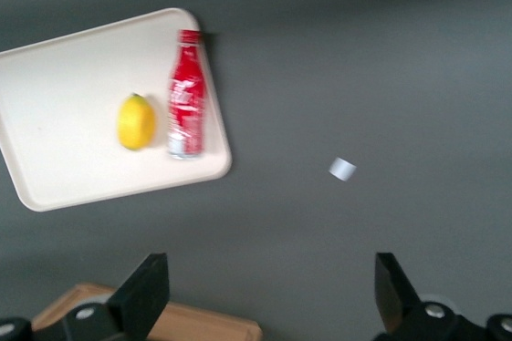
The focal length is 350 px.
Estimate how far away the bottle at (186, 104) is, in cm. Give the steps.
True span ≈ 18.9 cm
Opposite edges: (184, 158), (189, 30)
Span in pixels = √((189 - 184)² + (158 - 30)²) = 128 px
Depth = focal length × true span / span in pixels = 350 × 18.9 / 128 = 51.7 cm
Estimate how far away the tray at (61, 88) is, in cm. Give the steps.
True span ≈ 26.4 cm
Opposite edges: (84, 31), (125, 194)
Span in pixels = √((125 - 84)² + (194 - 31)²) = 168 px
Depth = focal length × true span / span in pixels = 350 × 26.4 / 168 = 55.0 cm
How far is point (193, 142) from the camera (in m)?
0.53
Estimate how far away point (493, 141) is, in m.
0.52
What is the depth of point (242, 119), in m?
0.54
